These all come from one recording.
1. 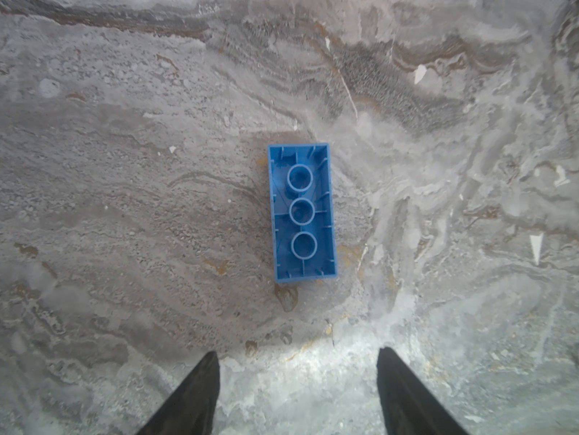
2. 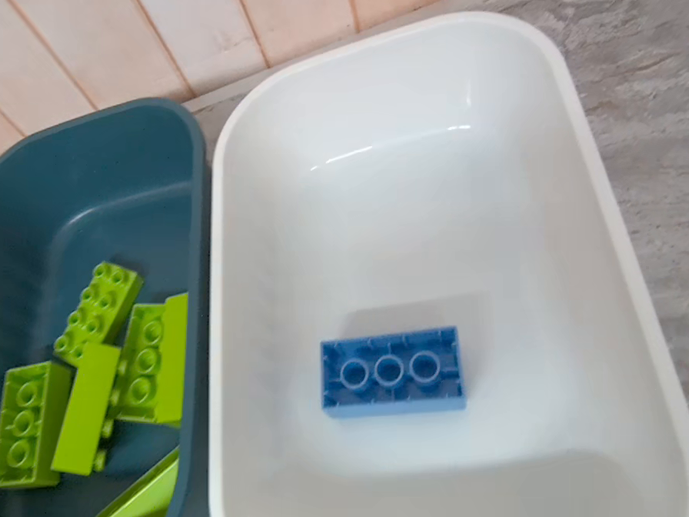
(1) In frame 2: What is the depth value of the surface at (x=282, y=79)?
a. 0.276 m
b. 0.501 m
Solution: a. 0.276 m
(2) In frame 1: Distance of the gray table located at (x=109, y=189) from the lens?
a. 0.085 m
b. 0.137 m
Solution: b. 0.137 m
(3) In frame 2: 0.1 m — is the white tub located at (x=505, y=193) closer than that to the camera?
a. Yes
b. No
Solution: b. No
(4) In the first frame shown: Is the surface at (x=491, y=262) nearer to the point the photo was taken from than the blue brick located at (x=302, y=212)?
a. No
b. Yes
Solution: a. No
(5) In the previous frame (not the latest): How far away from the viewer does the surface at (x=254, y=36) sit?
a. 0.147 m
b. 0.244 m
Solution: a. 0.147 m
